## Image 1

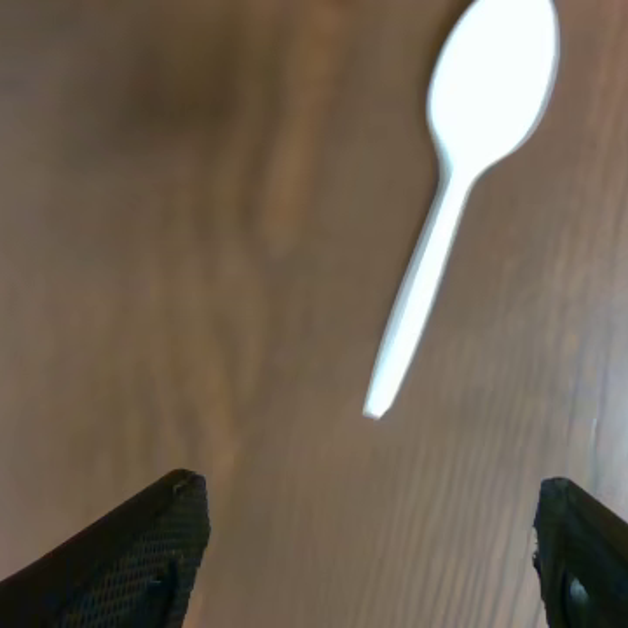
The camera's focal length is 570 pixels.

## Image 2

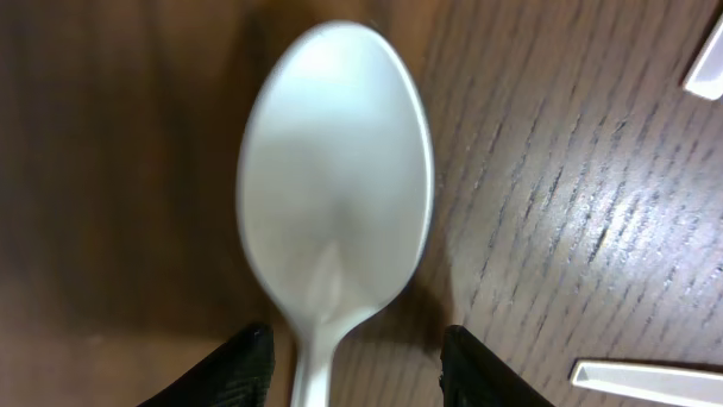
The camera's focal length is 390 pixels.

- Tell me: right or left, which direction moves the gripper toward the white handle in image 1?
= right
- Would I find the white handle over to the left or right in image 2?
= right
